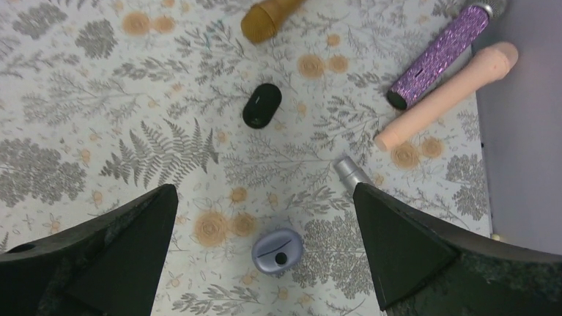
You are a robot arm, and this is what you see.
Prompt: How wide is the glittery purple tube at x=445, y=49, for grasping purposes? (Unit: m) Just the number.
Response: 0.037

Prompt: real length of the glittery purple tube at x=445, y=49? (Unit: m) Just the number.
Response: 0.189

Prompt: depth from camera for the glittery purple tube at x=445, y=49
(Unit: m) Just the number.
Response: 0.435

